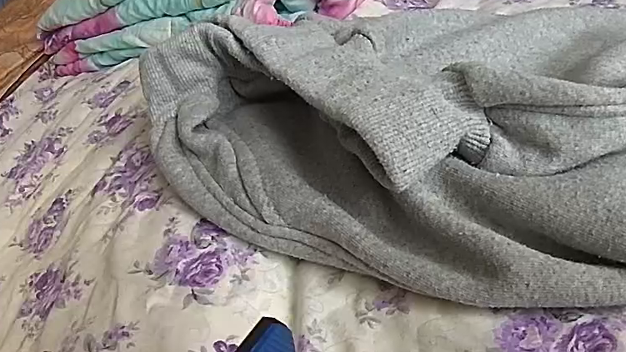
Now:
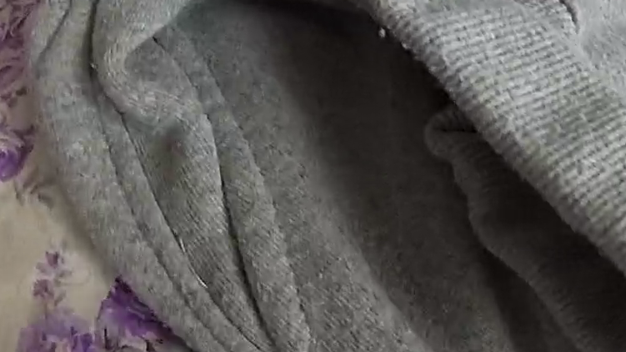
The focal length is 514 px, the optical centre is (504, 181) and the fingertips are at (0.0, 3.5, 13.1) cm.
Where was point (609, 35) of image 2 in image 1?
[441, 38]
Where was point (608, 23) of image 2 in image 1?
[444, 32]
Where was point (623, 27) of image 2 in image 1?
[455, 29]
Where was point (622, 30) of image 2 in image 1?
[452, 31]
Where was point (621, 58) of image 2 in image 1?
[440, 45]
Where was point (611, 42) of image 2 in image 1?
[438, 41]
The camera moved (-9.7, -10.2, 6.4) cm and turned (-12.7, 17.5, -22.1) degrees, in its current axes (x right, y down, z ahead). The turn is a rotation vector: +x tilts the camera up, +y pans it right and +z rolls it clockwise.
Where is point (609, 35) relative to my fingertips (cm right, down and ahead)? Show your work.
In image 1: (441, 38)
Lens distortion: small
With the camera's turn undone = (441, 38) rotated by (12.7, -17.5, 22.1) degrees = (355, -159)
Parallax in x = 355 − 609 = -254 px
Pixels from centre = 355 − 504 = -149 px
Depth = (focal length × move right − pixels from centre × move ahead) / parallax = (514 × (-9.7) − (-149) × 6.4) / (-254) = (-4985.8 − (-953.6)) / (-254) = -4032.2 / (-254) = 15.9 cm
Right of the camera ≈ 3.4 cm
Down from the camera ≈ -4.7 cm
Offset = (right, down, depth) − fingertips = (3.4, -4.7, 15.9) − (0.0, 3.5, 13.1) = (3.4, -8.2, 2.8) cm
Is that point where the fingertips would close? no
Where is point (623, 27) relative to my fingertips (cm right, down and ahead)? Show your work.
In image 1: (455, 29)
Lens distortion: small
With the camera's turn undone = (455, 29) rotated by (12.7, -17.5, 22.1) degrees = (375, -161)
Parallax in x = 375 − 623 = -248 px
Pixels from centre = 375 − 504 = -129 px
Depth = (focal length × move right − pixels from centre × move ahead) / parallax = (514 × (-9.7) − (-129) × 6.4) / (-248) = (-4985.8 − (-825.6)) / (-248) = -4160.2 / (-248) = 16.8 cm
Right of the camera ≈ 4.1 cm
Down from the camera ≈ -5.3 cm
Offset = (right, down, depth) − fingertips = (4.1, -5.3, 16.8) − (0.0, 3.5, 13.1) = (4.1, -8.8, 3.7) cm
Is that point where the fingertips would close? no
